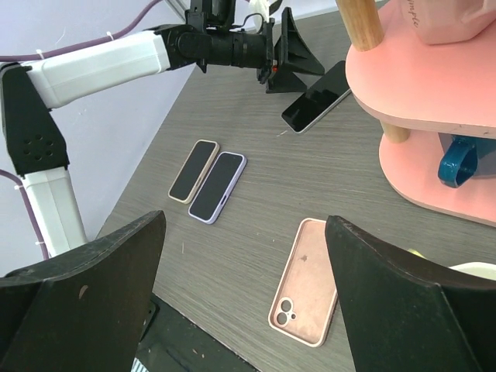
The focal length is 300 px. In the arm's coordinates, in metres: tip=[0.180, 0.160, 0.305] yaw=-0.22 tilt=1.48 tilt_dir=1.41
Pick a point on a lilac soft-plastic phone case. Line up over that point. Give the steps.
Lilac soft-plastic phone case: pixel (228, 191)
Going straight down, the gripper lands at: (382, 317)
Offset right in the picture ≈ -0.225 m
Offset up in the picture ≈ 0.244 m
Picture right, in the arm's axes = (cos(yaw), sin(yaw)) = (cos(-0.22), sin(-0.22)) = (0.976, -0.218)
Picture up, in the arm's axes = (-sin(yaw), cos(yaw)) = (0.218, 0.976)
Move = offset right × picture right + offset up × picture up = -0.225 × (0.976, -0.218) + 0.244 × (0.218, 0.976) = (-0.166, 0.287) m
Target = tip + move = (0.180, 0.160) + (-0.166, 0.287) = (0.014, 0.447) m
Distance to move = √((-0.166)² + 0.287²) = 0.332 m
Already lined up (within 0.02 m)? 0.332 ≥ 0.02, so no
